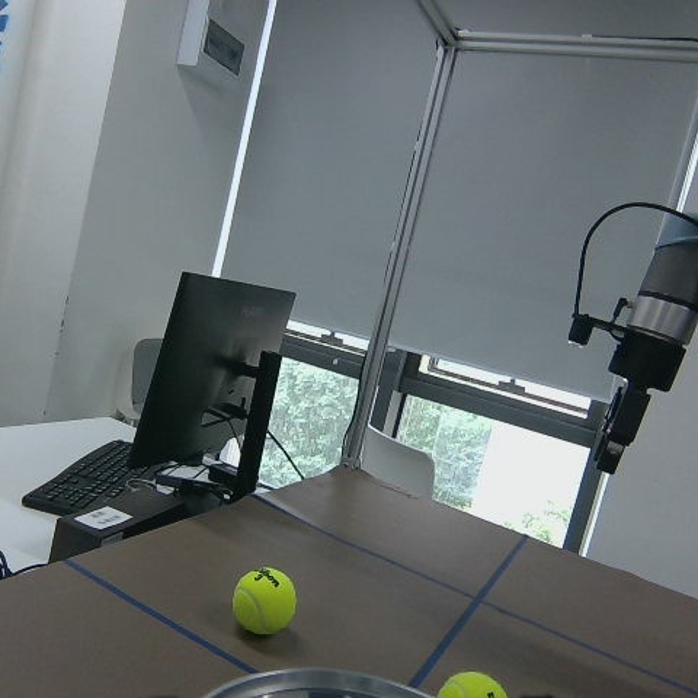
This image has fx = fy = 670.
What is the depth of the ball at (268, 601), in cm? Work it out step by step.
True size ~ 6.6 cm
Opposite edges: (233, 601), (295, 601)
Size in pixels = 295 - 233 = 62 px
Depth = focal length * true size / size in pixels = 670 * 6.6 / 62 = 71.3 cm
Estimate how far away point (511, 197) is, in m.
2.508
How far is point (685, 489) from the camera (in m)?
2.217
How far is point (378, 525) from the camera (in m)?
1.145
